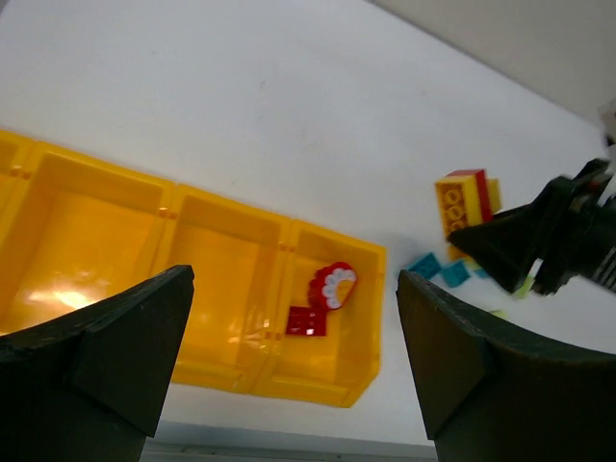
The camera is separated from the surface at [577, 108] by 81.9 centimeters.
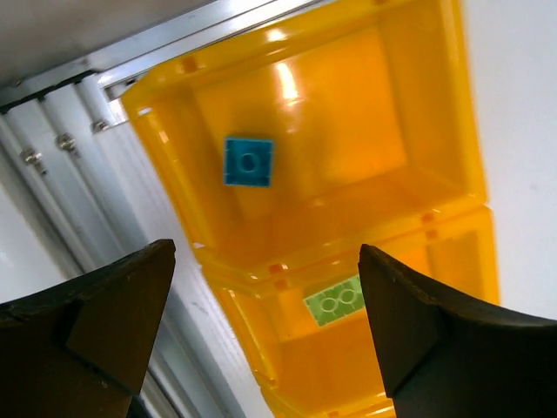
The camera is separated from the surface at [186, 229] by 22.3 centimeters.
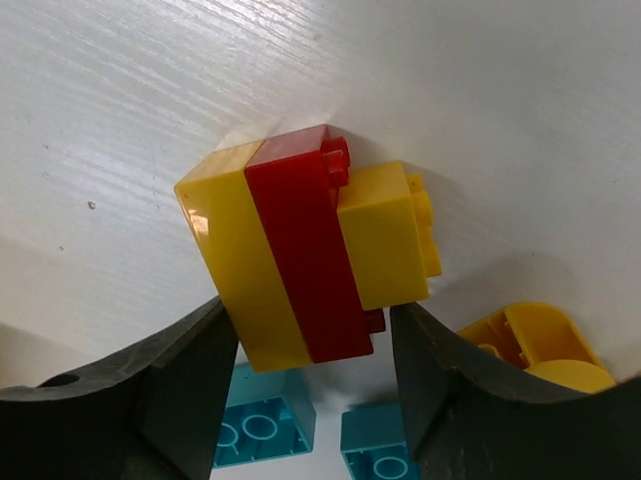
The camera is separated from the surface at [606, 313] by 15.5 centimeters.
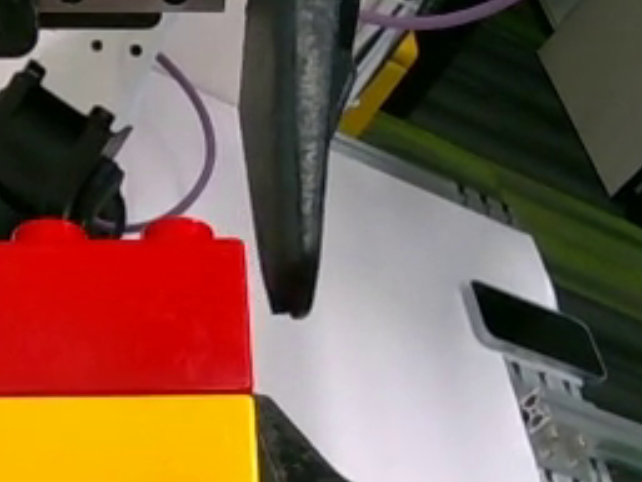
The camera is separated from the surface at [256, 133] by 15.2 centimeters.
